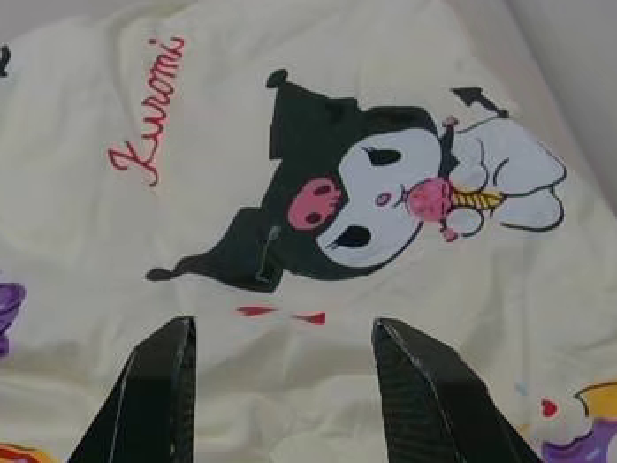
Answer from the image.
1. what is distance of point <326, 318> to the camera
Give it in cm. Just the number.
44.6
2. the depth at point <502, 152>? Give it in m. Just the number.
0.477
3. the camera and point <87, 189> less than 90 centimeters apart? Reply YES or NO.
YES
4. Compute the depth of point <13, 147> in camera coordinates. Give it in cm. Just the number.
56.7
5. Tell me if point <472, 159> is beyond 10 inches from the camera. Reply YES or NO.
YES
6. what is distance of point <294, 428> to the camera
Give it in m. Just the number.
0.412
